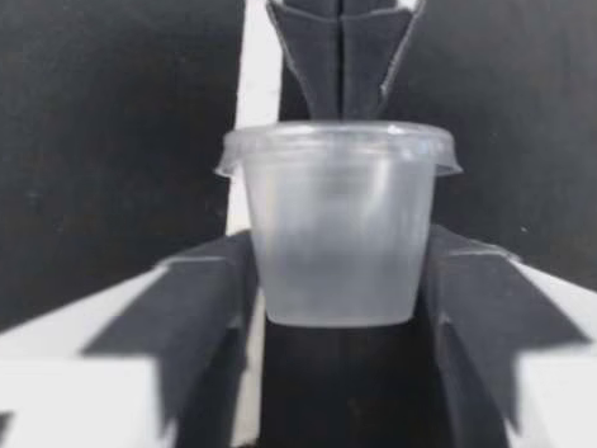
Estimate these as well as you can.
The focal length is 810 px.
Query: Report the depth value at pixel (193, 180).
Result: It's 17.1 cm away.
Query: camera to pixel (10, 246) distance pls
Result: Its depth is about 16.5 cm.
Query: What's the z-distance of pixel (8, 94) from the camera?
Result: 17.6 cm, roughly.
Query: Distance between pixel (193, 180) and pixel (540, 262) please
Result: ~7.5 cm
